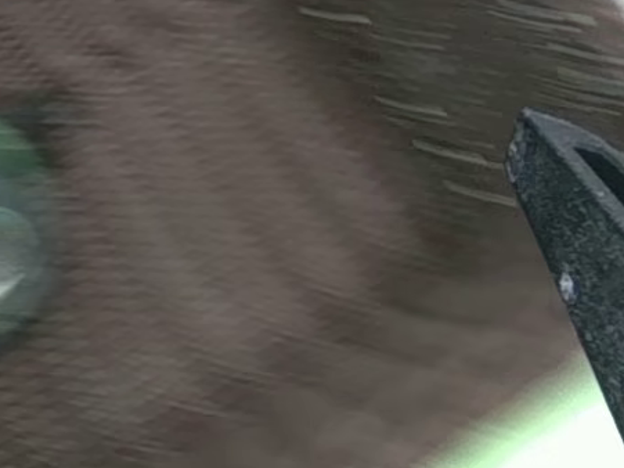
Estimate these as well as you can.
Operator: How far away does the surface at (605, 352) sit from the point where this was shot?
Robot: Roughly 11.1 centimetres.
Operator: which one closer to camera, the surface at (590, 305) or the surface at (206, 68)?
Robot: The surface at (590, 305), I think.
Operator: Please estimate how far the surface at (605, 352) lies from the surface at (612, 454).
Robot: They're about 19.8 centimetres apart.
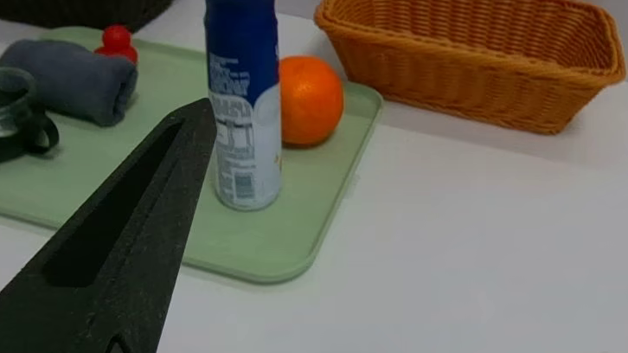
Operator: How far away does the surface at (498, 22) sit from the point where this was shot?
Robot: Roughly 62.1 centimetres.
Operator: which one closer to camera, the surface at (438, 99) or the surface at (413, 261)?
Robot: The surface at (413, 261), I think.
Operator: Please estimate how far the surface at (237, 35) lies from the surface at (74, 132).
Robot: They're about 23.7 centimetres apart.
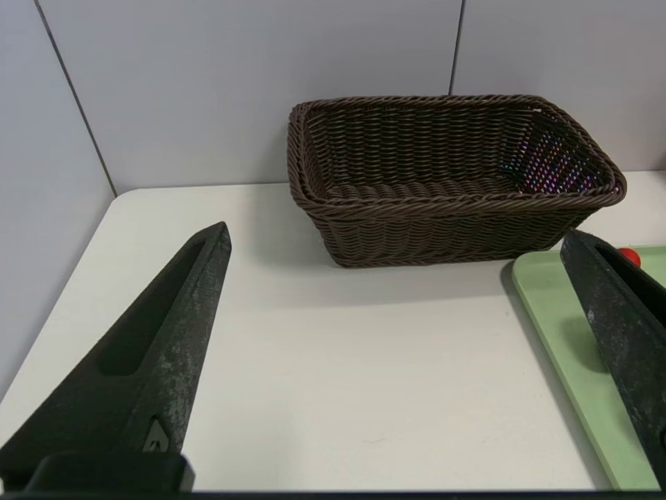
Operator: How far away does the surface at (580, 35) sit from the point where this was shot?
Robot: Roughly 45.9 centimetres.
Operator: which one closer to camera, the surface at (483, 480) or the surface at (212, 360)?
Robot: The surface at (483, 480), I think.
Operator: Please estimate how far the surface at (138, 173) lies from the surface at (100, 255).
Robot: They're about 12.3 centimetres apart.
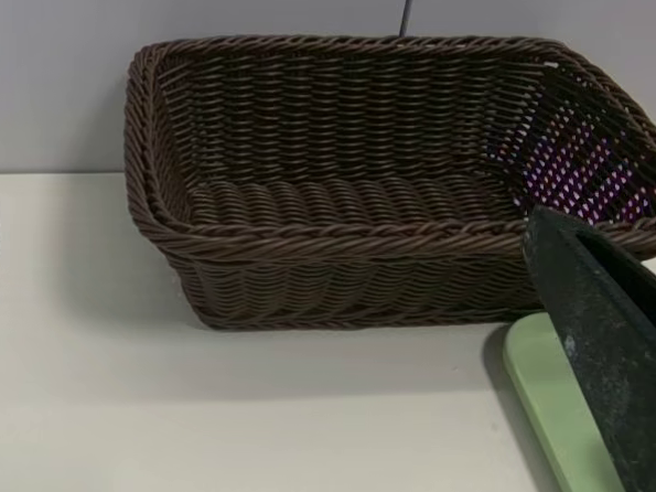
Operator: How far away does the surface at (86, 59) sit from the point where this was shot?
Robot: Roughly 45.3 centimetres.
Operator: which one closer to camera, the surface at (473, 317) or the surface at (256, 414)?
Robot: The surface at (256, 414), I think.
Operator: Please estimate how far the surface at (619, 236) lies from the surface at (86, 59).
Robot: They're about 33.1 centimetres apart.
